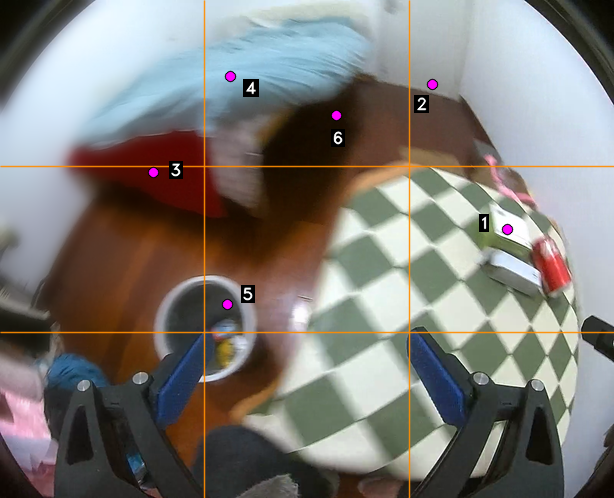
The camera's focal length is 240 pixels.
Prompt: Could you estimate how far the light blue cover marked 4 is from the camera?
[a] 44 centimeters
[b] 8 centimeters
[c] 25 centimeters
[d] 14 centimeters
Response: a

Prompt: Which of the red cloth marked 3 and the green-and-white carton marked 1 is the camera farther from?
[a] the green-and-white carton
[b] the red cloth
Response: b

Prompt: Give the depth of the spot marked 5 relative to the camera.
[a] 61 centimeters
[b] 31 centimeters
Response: a

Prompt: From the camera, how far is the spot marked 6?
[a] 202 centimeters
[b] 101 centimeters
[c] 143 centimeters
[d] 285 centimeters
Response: c

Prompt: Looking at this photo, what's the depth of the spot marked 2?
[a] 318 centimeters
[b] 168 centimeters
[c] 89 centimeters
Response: b

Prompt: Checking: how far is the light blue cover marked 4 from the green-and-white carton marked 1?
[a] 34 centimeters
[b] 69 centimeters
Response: b

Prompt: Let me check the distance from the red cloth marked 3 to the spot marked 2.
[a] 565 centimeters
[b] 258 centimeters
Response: b

